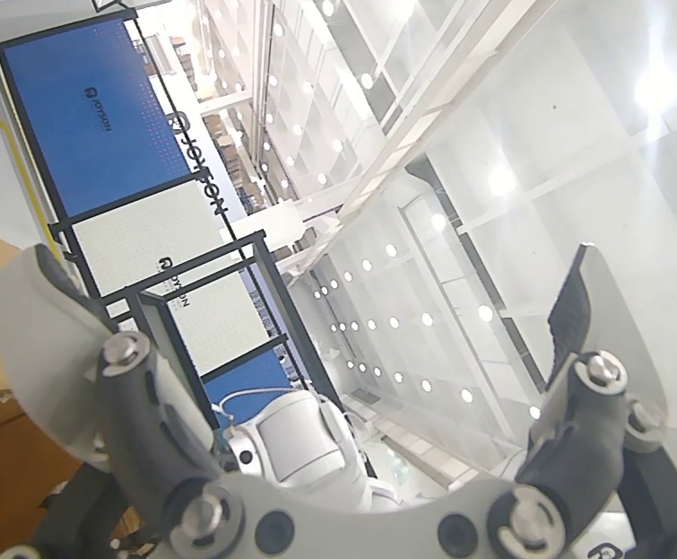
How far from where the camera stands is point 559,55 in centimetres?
460.7

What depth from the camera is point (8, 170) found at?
260.6 centimetres

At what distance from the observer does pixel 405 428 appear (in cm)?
723.0

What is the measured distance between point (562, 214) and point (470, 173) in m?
1.337

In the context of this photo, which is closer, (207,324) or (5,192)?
(5,192)

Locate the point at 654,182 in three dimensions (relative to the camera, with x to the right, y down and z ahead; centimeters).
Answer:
(339.1, -101.8, 423.9)

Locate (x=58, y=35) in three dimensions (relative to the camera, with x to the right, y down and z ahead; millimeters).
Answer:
(-2086, -1796, 3039)

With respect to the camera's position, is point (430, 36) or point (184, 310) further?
point (430, 36)

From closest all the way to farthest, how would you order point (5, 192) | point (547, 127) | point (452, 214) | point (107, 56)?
1. point (5, 192)
2. point (107, 56)
3. point (547, 127)
4. point (452, 214)

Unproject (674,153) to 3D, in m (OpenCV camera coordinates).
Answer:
(3.544, -1.298, 4.090)

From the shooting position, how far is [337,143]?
21.675 ft

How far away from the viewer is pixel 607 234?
15.208 feet

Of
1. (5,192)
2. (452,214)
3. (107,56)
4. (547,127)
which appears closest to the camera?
(5,192)

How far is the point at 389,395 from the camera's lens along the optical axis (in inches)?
294.31

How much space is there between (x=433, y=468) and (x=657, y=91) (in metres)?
5.726

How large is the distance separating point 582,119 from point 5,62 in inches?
214.23

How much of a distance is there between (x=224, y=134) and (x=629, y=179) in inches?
213.63

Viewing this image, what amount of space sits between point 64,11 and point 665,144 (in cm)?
563.1

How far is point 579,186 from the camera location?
4.749 metres

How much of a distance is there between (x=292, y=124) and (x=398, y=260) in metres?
2.783

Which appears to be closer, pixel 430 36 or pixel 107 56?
pixel 107 56

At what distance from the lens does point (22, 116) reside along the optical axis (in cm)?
292.4

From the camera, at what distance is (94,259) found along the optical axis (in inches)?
116.77
